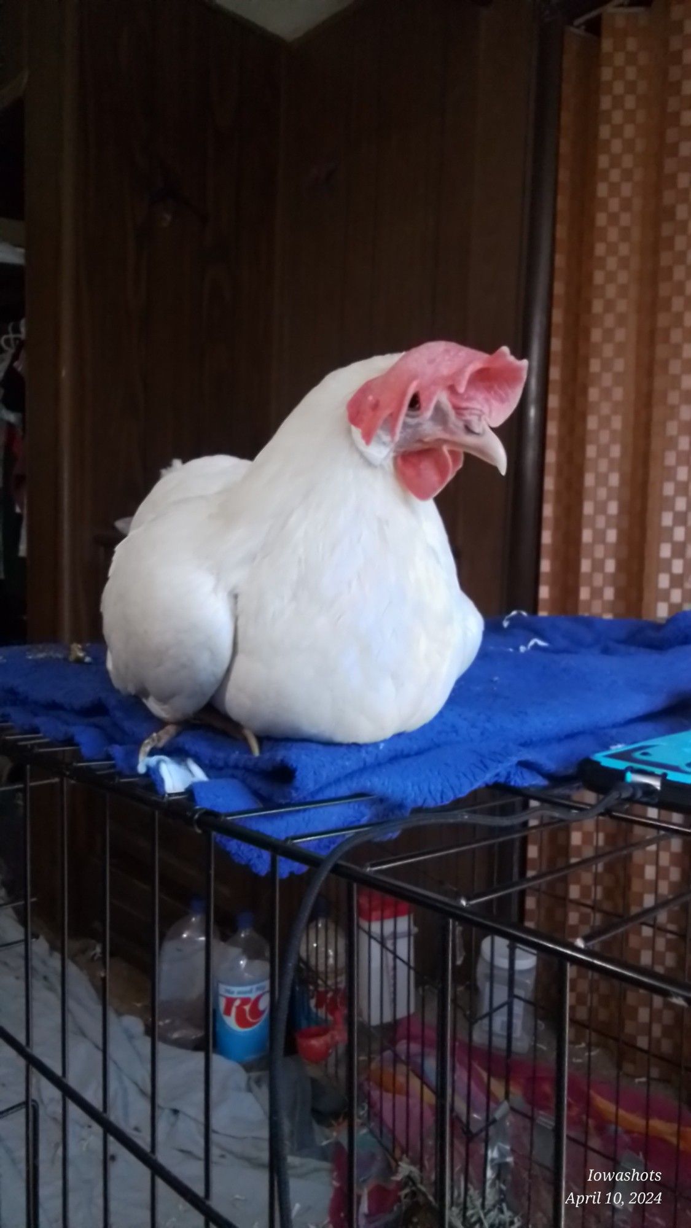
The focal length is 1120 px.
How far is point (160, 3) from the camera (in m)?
2.378
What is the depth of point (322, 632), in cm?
109.2
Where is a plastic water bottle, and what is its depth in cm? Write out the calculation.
Location: (244, 994)
Edge pixels: (242, 1064), (245, 912)
Apparent size = √((245 − 242)² + (1064 − 912)²) = 152 px
Physical size ≈ 29.5 cm
Distance from the camera = focal length × physical size / apparent size = 1120 × 29.5 / 152 = 217.4 cm
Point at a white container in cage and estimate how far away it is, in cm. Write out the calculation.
Location: (385, 958)
Edge pixels: (380, 891), (387, 1022)
Apparent size = √((387 − 380)² + (1022 − 891)²) = 131 px
Physical size ≈ 22.5 cm
Distance from the camera = focal length × physical size / apparent size = 1120 × 22.5 / 131 = 192.4 cm
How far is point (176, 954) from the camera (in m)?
2.398
